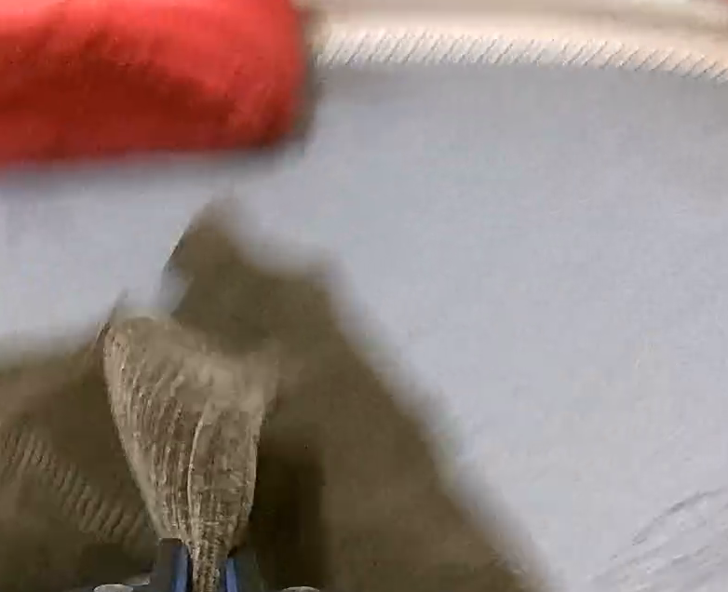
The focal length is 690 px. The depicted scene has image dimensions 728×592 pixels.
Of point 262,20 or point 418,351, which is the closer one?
point 418,351

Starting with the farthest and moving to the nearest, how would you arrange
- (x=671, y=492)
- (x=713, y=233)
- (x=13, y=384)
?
1. (x=713, y=233)
2. (x=13, y=384)
3. (x=671, y=492)

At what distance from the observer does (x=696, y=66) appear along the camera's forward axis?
133.5cm

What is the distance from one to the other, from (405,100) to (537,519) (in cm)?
83.9

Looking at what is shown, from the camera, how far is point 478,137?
901 millimetres

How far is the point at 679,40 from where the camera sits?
1312 millimetres

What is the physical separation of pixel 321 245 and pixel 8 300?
0.957ft

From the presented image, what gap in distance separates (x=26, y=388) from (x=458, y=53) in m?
1.16

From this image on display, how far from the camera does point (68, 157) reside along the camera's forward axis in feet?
2.89

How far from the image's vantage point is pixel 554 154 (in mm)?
845

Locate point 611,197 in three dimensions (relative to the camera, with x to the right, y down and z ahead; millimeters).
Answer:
(269, -111, 726)

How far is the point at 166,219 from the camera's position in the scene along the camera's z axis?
2.374ft

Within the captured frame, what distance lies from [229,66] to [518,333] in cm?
50.7

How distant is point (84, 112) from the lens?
84.1cm

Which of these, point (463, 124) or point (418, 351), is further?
point (463, 124)

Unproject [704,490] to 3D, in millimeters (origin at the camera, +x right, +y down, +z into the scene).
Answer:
(201, 101, 360)

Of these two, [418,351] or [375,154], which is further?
[375,154]

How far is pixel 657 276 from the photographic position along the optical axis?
0.58 metres

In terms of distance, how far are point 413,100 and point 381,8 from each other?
36.9 centimetres

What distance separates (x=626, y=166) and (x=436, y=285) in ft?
1.28

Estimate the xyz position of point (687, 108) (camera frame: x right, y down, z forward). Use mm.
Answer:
(545, -322, 1053)

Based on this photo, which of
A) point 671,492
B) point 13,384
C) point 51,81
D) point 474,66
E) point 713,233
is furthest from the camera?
point 474,66

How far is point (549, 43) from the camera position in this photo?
1347 mm
